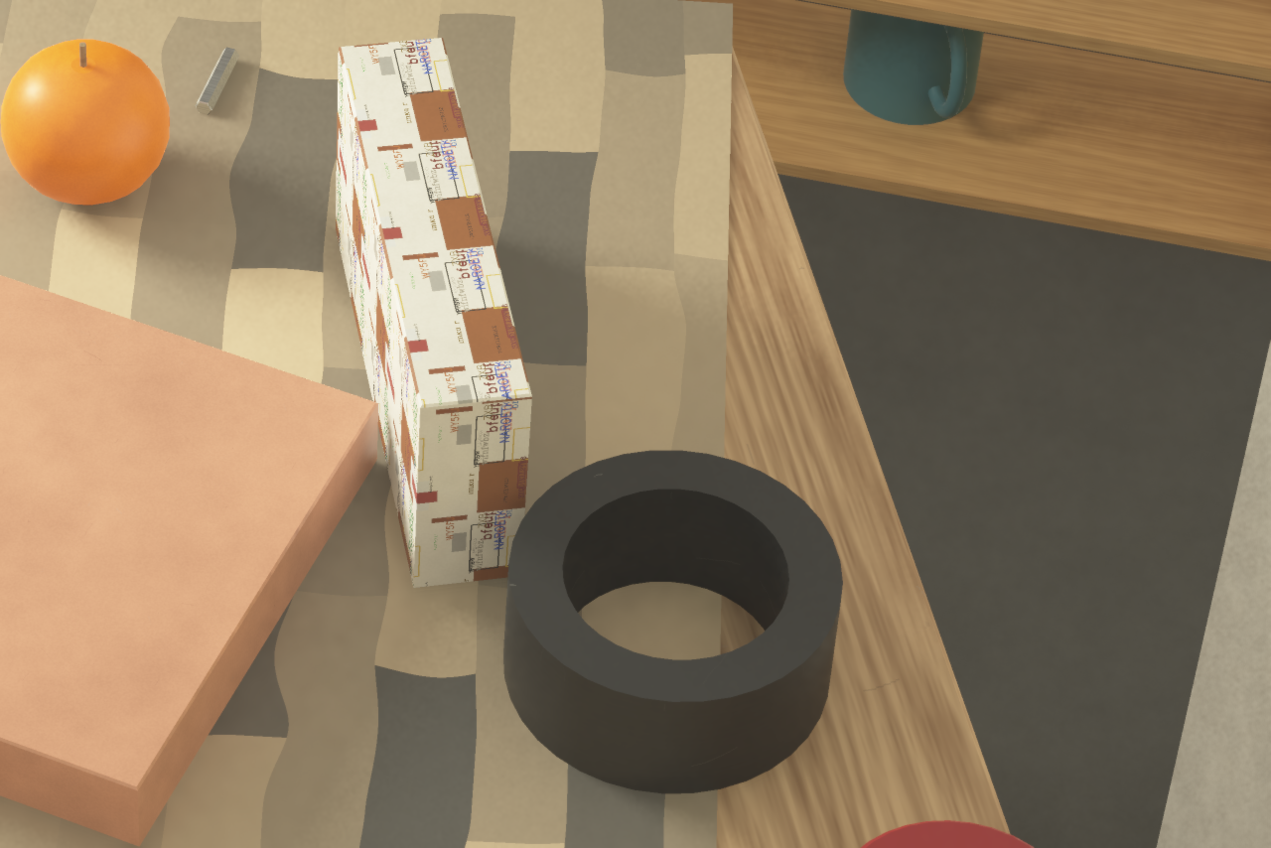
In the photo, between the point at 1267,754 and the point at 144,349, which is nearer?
the point at 144,349

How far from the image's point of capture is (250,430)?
1.635 m

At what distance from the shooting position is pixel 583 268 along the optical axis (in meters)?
1.742

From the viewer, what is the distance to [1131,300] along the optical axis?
9.545 ft

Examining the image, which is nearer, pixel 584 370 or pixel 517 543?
pixel 517 543

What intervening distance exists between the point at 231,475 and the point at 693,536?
0.524 ft

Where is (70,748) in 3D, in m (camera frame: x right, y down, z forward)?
(-0.183, 0.105, 1.534)

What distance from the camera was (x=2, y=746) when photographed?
153.7 centimetres

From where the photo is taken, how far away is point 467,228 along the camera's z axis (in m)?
1.621

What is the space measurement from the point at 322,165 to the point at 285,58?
0.199 feet

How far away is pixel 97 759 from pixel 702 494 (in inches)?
8.92

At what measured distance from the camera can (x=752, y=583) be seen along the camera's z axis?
5.315 ft

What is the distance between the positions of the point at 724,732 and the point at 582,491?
103mm

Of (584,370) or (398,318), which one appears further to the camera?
(584,370)

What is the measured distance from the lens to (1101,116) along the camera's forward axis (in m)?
3.006

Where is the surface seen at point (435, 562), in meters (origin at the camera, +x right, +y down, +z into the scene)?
(-0.069, 0.048, 1.622)

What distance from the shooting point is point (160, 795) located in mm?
1550
